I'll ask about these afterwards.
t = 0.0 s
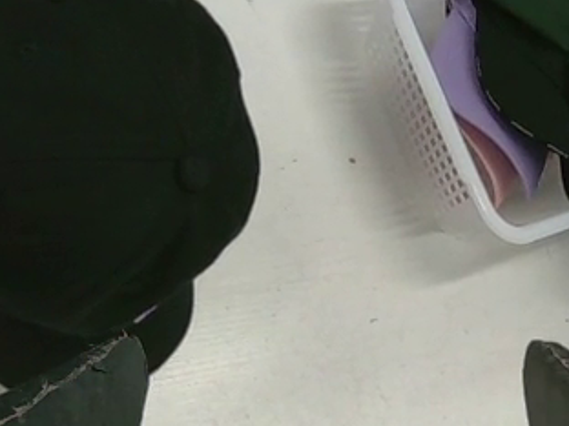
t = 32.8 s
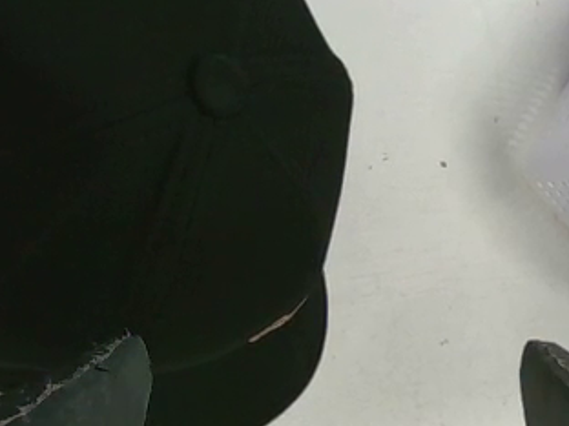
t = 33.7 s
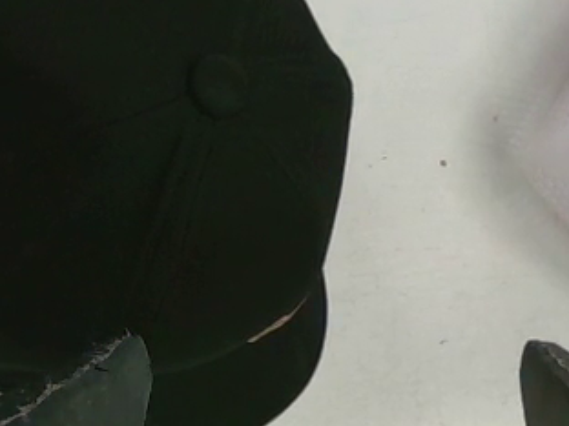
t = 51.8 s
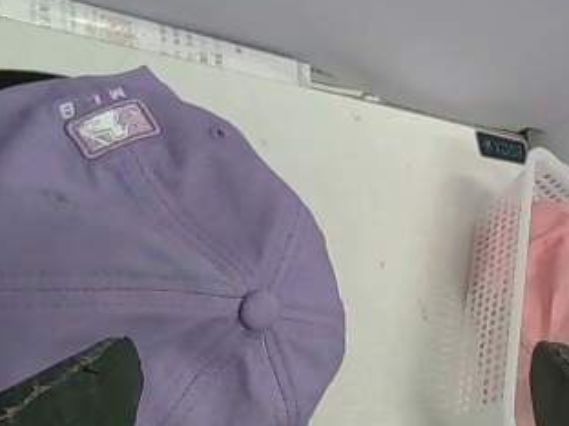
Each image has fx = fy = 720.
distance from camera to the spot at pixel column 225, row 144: 283 millimetres
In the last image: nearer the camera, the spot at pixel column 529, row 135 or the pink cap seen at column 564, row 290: the pink cap seen at column 564, row 290
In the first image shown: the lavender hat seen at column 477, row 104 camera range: 564 millimetres
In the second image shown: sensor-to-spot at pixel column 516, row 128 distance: 613 millimetres
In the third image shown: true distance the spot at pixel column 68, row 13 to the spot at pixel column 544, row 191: 492 millimetres
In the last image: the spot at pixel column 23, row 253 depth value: 230 millimetres
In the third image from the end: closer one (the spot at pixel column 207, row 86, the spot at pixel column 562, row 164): the spot at pixel column 207, row 86
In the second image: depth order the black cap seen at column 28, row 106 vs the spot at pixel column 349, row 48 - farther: the spot at pixel column 349, row 48
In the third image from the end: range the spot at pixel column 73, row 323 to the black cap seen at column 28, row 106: 59 millimetres
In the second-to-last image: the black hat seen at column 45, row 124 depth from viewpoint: 190 millimetres
